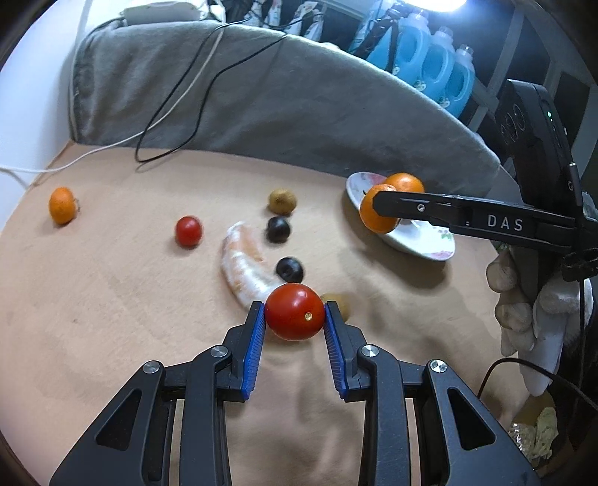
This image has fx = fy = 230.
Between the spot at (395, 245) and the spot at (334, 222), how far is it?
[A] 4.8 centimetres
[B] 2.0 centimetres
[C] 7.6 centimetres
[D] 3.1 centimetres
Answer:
[C]
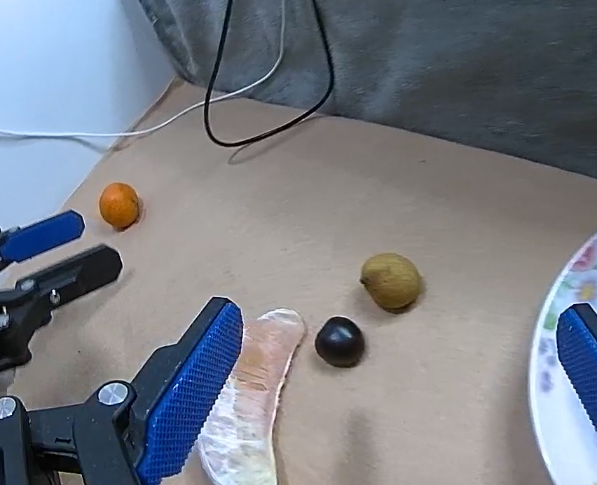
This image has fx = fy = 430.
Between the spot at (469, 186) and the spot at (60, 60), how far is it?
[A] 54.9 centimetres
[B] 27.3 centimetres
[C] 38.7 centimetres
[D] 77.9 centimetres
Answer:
[C]
